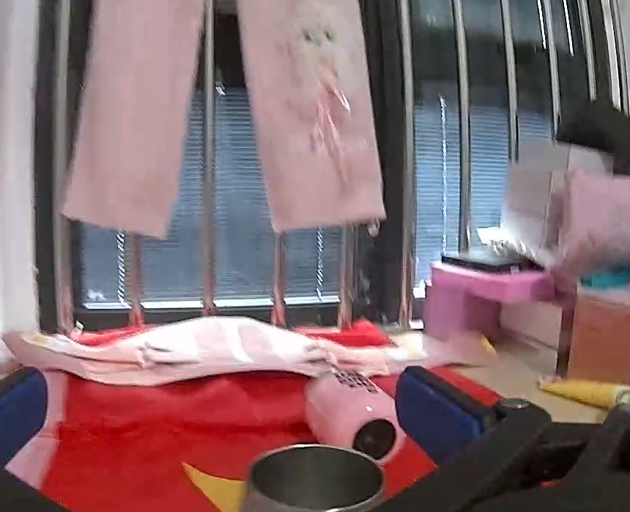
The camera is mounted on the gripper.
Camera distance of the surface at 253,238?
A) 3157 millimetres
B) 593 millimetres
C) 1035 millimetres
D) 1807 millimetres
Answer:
C)
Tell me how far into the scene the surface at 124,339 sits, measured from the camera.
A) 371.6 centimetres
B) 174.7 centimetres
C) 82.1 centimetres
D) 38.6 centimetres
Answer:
C)
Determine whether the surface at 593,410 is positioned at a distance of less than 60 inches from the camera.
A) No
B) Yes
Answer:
B)
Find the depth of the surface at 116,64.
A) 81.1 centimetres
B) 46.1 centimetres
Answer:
A)
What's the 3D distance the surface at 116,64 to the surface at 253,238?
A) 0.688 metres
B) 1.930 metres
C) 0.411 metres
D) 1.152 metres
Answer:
C)
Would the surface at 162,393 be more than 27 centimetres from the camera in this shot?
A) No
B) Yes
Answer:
B)
